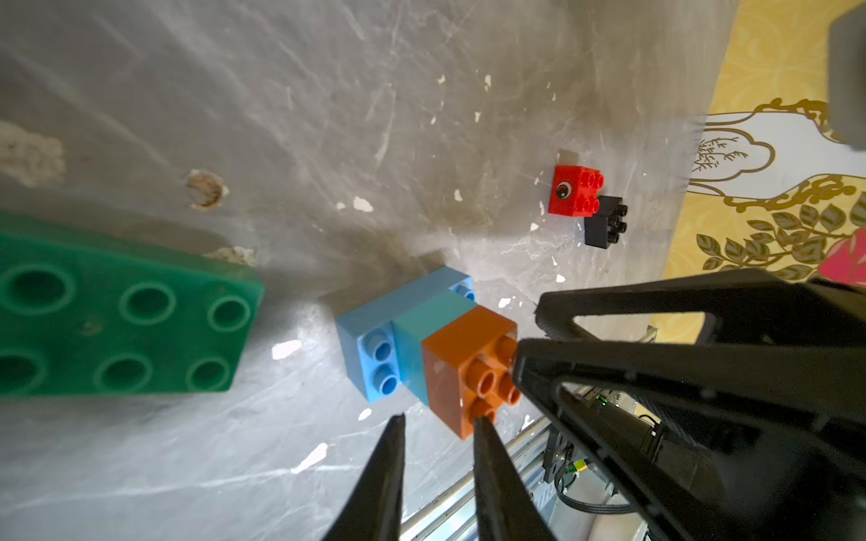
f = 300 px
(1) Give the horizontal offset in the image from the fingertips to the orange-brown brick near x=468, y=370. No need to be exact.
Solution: 11 millimetres to the right
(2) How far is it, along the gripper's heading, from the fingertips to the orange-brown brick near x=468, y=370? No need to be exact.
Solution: Around 13 millimetres
